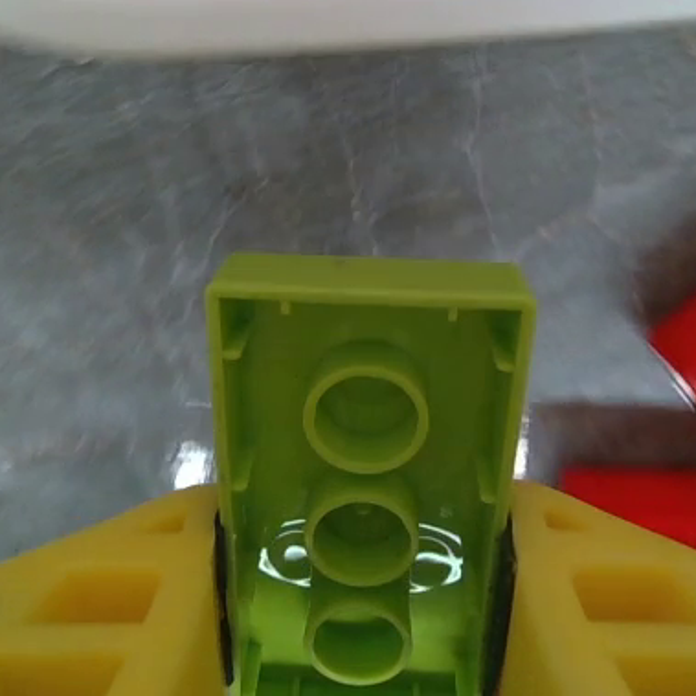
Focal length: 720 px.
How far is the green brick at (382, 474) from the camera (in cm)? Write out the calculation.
Physical size ~ 3.0 cm
Edges: (219, 474), (511, 474)
Size in the image = 511 - 219 = 292 px
Depth = focal length * physical size / size in the image = 720 * 3.0 / 292 = 7.4 cm
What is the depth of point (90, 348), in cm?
14.3
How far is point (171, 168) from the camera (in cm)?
13.4
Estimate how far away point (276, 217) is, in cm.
13.6
